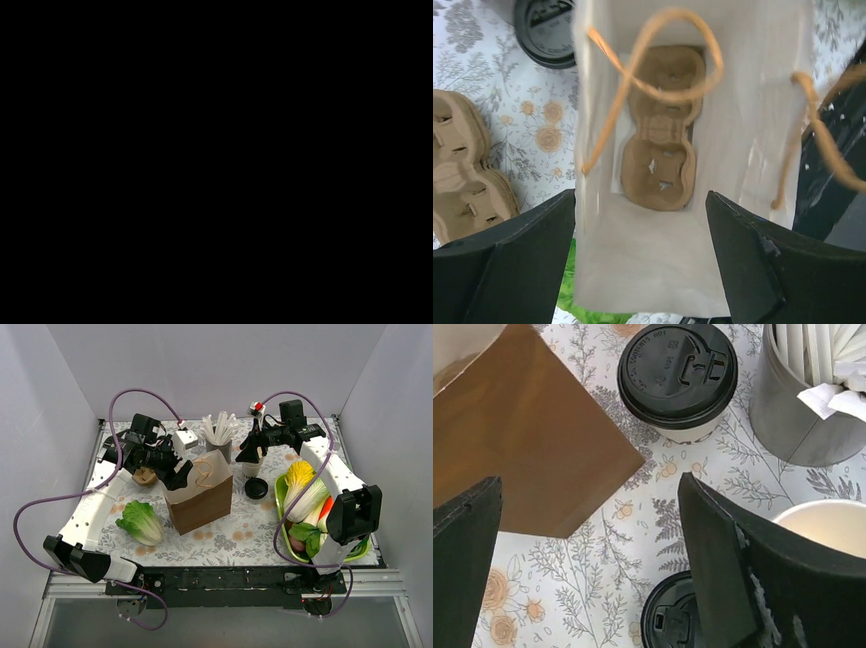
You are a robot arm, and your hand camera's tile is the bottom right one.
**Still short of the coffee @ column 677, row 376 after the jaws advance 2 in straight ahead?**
yes

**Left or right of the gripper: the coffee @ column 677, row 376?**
right

